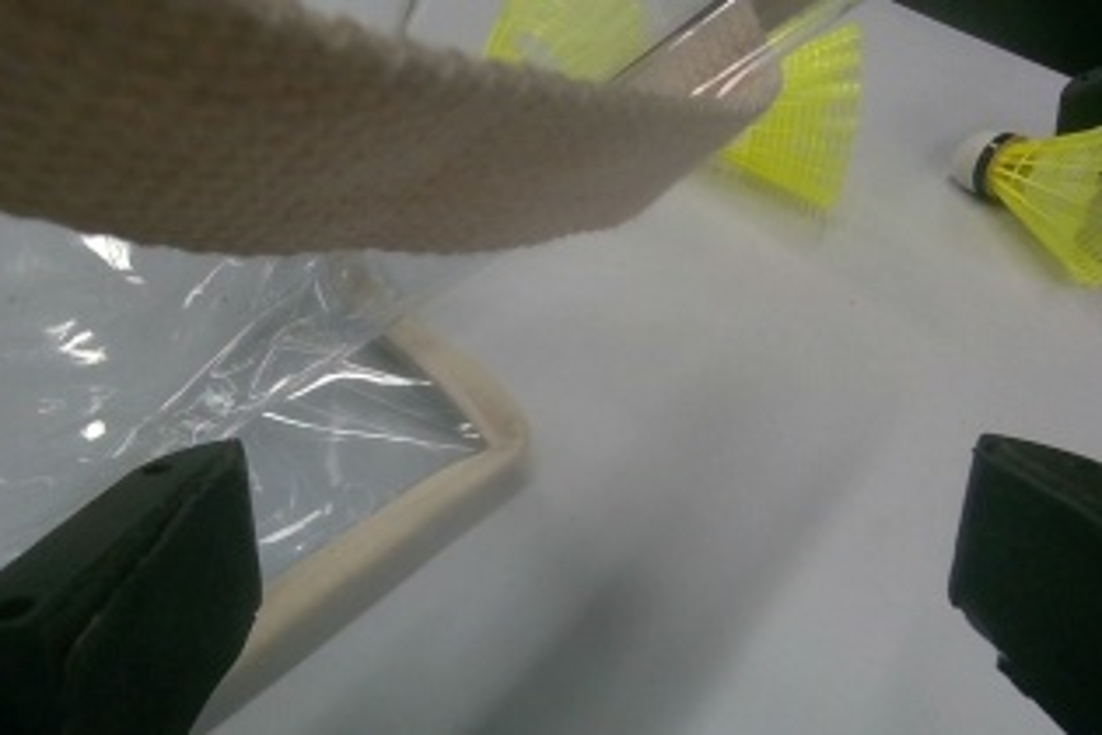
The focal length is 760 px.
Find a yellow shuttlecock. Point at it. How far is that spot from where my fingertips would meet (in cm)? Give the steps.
Where the fingertips would meet: pixel (593, 470), depth ≈ 11.4 cm
Yellow shuttlecock: pixel (1096, 229), depth ≈ 29.5 cm
Ahead = object depth − fingertip depth = 29.5 − 11.4 = 18.1 cm
Right of the fingertips ≈ 21.2 cm
Down from the fingertips ≈ -8.2 cm
Distance = √(ahead² + right² + down²) = √(18.1² + 21.2² + (-8.2)²) = 29.1 cm
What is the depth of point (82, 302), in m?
0.182
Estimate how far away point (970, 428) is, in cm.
22.4
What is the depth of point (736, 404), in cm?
21.0
